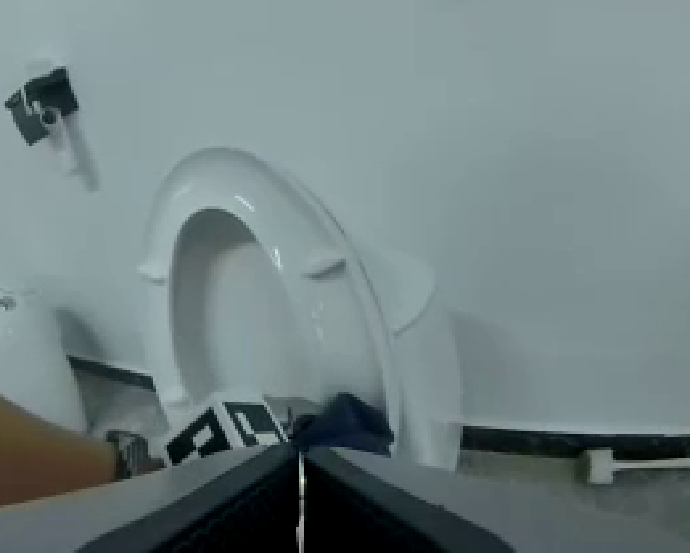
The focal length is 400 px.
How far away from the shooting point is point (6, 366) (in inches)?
37.32

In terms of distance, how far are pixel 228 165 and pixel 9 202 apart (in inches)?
51.11

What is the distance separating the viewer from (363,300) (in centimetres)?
39.1

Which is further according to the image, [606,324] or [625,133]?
[606,324]

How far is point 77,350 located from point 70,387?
1.234 ft

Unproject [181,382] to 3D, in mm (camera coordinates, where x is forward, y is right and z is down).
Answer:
(516, -224, 149)

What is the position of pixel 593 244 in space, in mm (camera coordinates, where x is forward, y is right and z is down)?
(571, 384, -45)

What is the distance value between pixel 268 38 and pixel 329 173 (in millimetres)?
246

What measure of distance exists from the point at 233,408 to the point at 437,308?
28.6 centimetres

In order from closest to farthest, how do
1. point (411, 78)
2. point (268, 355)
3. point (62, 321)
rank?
point (268, 355)
point (411, 78)
point (62, 321)

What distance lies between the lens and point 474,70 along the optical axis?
0.503 m

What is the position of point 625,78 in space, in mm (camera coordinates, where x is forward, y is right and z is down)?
(437, 373, -252)

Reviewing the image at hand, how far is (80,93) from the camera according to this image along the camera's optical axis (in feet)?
2.482

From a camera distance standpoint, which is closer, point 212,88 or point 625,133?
point 625,133

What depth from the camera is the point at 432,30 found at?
0.491 metres

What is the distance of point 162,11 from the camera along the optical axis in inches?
23.33

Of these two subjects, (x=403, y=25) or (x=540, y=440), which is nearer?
(x=403, y=25)

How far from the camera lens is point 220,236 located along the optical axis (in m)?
0.435

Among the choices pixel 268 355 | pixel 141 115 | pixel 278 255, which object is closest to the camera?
pixel 278 255

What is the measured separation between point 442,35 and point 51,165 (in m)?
1.057

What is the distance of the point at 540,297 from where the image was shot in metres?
0.649

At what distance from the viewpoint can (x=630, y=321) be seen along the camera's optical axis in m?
0.608

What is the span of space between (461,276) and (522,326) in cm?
14.7
